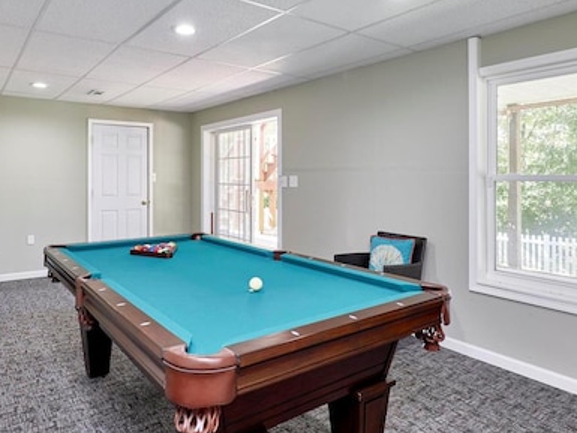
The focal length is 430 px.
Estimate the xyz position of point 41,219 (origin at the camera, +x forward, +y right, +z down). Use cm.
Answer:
(542, -322, 3)

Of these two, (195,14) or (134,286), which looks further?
(195,14)

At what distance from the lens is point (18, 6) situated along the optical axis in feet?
7.69

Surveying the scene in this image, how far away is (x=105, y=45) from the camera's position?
10.2ft

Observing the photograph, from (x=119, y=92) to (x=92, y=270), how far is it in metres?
3.11

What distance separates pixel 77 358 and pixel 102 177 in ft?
11.0

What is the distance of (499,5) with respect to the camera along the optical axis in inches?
101

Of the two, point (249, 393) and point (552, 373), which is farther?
point (552, 373)

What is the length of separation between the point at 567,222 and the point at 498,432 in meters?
1.47

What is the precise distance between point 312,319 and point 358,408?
0.50m

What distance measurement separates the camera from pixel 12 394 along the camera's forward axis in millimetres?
2541

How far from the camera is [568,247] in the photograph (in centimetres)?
306

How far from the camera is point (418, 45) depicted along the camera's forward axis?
3332mm

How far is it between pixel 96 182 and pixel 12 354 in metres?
3.14

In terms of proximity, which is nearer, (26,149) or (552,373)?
(552,373)

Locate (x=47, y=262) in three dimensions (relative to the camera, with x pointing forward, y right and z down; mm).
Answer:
(2851, -1637, 310)

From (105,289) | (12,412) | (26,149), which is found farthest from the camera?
(26,149)

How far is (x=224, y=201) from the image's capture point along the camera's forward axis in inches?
251

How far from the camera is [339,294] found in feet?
6.65

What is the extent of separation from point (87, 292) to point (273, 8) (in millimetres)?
1885

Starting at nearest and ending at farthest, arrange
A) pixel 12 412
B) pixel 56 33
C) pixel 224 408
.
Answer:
pixel 224 408 < pixel 12 412 < pixel 56 33

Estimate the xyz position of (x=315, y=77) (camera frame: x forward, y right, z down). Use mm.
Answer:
(4357, 264, -1428)

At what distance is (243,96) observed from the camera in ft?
17.5
